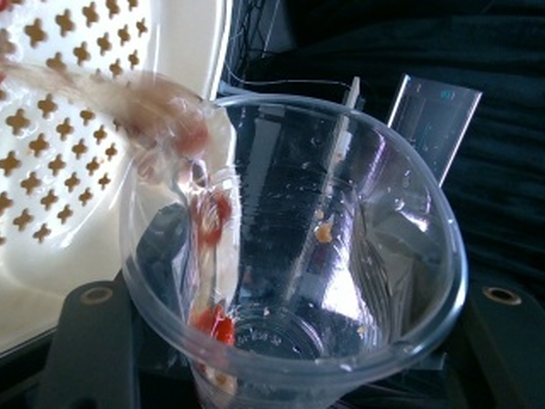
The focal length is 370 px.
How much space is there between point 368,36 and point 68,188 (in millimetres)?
2171

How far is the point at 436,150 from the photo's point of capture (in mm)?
1858

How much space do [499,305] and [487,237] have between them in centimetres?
239.1

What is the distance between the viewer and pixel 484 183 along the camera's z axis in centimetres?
207.8

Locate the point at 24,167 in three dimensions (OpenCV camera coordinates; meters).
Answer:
(-0.076, -0.011, 0.107)

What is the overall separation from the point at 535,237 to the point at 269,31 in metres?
1.895

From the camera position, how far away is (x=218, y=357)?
6.2 centimetres

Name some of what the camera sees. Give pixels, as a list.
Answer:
- clear plastic cup (298, 256)

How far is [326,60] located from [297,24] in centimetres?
32.2

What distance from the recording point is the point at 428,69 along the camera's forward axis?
1981 millimetres

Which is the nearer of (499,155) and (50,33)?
(50,33)

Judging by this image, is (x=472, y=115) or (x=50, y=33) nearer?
(x=50, y=33)

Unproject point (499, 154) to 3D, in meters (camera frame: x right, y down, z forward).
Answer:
(1.187, -0.264, 2.038)

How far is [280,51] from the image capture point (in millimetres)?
2200

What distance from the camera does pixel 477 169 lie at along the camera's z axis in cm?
206.6

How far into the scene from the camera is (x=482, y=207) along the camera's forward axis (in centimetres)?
211.3

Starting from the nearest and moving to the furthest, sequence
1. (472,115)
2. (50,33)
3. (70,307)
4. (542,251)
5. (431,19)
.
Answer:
(70,307) → (50,33) → (472,115) → (431,19) → (542,251)

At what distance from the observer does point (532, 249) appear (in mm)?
2158
